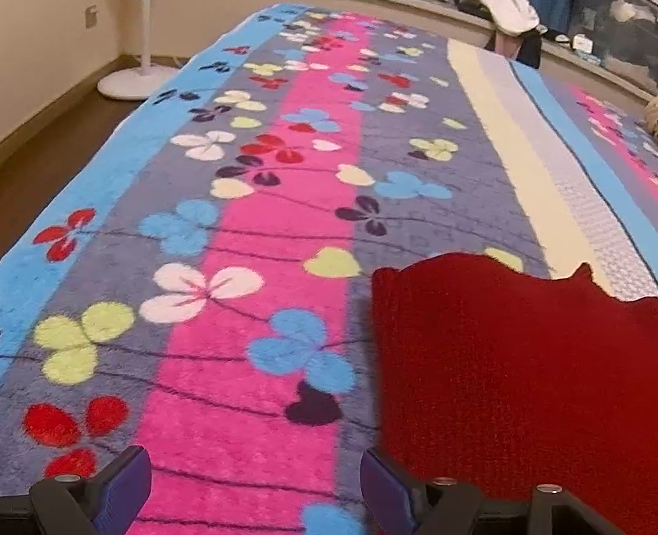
What distance separates the spot at pixel (266,300) from the camera in centimetres? -> 33
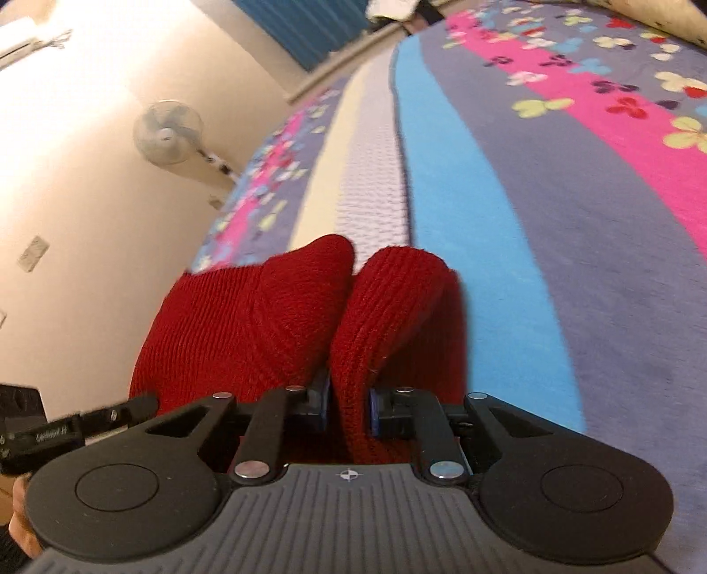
What distance separates the spot at pixel (456,66) from the camera in centimetres? -> 55
